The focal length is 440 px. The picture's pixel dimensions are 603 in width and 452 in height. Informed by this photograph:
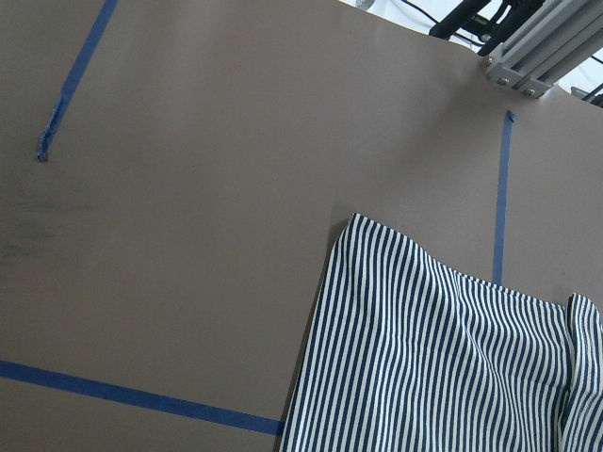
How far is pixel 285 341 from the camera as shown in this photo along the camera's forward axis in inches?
13.33

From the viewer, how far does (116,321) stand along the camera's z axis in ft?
1.02

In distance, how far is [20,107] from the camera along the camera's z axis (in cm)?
33.6

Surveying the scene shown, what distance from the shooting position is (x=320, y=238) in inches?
14.60

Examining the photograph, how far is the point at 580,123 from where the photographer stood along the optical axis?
0.49 meters

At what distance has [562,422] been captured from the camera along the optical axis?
14.89 inches

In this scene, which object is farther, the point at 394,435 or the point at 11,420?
the point at 394,435

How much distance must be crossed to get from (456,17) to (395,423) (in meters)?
0.49

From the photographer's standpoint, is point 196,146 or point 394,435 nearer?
point 394,435

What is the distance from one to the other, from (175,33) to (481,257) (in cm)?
34.4

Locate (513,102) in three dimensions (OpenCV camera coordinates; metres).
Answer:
(0.227, -0.136, 0.470)

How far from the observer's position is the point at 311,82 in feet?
1.35

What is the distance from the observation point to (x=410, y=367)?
0.35 meters

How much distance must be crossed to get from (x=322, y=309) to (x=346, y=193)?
105 millimetres

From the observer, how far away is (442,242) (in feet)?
1.31

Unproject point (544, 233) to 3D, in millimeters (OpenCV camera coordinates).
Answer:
(239, 4, 432)

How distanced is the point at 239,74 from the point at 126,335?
24.0 cm

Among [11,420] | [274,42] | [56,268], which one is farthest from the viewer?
[274,42]

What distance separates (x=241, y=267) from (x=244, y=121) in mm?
130

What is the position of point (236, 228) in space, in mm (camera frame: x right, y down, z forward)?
(-53, 0, 354)

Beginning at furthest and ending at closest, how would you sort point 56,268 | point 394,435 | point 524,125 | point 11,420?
point 524,125, point 394,435, point 56,268, point 11,420

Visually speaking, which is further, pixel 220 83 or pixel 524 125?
pixel 524 125

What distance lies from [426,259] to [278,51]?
23.6cm
